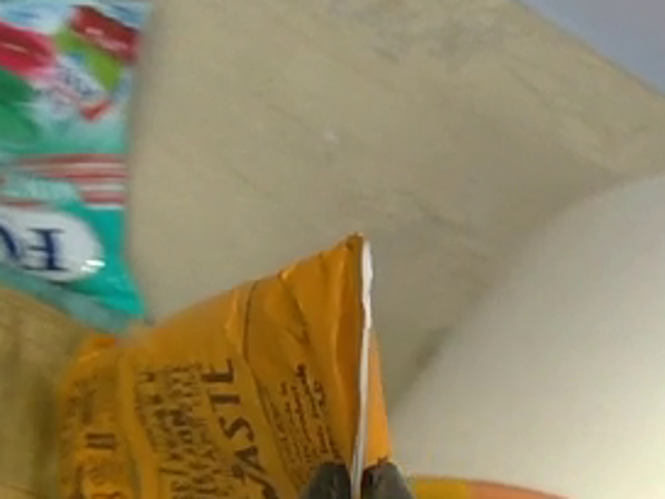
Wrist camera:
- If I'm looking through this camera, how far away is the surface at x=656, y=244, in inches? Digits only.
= 13.1
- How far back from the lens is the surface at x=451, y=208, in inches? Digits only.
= 21.0
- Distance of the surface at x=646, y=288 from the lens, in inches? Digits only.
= 12.3
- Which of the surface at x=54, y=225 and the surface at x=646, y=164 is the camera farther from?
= surface at x=646, y=164
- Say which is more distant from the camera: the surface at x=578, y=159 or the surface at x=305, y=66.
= surface at x=578, y=159
